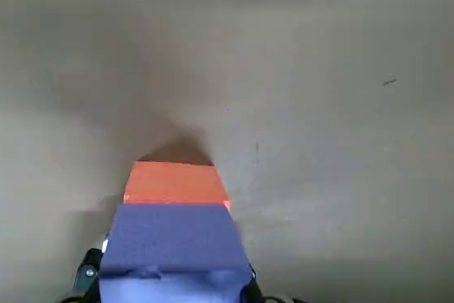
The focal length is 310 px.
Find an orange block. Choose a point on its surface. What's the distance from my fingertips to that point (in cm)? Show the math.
Where the fingertips would meet: at (178, 270), depth ≈ 15.6 cm
Orange block: at (156, 182), depth ≈ 19.5 cm
Forward = object depth − fingertip depth = 19.5 − 15.6 = 3.9 cm
Right of the fingertips ≈ -1.6 cm
Down from the fingertips ≈ -4.1 cm
Total distance = √(forward² + right² + down²) = √(3.9² + (-1.6)² + (-4.1)²) = 5.9 cm
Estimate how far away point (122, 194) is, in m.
0.238
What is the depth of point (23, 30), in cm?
19.9
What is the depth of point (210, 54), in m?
0.210
